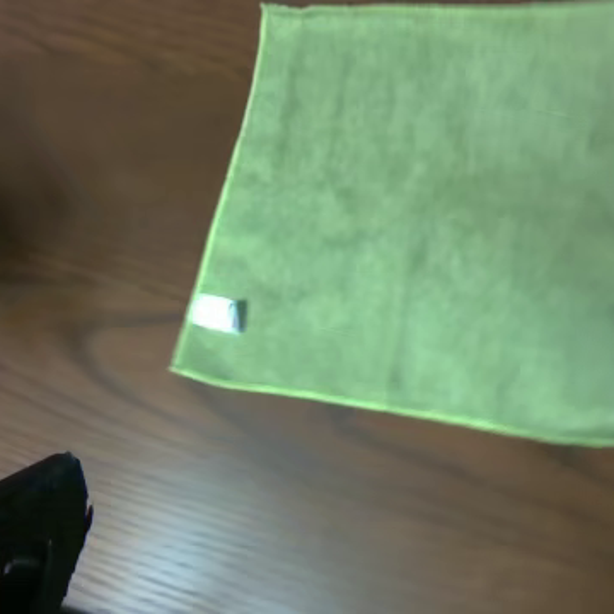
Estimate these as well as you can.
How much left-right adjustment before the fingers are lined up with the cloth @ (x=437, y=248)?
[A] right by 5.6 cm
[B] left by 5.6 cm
A
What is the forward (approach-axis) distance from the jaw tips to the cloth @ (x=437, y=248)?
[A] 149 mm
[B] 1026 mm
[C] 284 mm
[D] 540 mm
C
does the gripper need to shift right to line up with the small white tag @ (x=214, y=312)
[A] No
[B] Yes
A
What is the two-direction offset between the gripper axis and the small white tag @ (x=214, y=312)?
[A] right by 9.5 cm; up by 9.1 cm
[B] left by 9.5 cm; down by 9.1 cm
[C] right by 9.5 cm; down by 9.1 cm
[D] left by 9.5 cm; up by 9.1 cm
B
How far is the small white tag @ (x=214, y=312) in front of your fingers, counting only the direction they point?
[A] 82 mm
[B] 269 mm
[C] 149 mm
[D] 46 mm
B
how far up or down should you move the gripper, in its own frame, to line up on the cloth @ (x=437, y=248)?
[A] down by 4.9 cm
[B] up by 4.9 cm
A
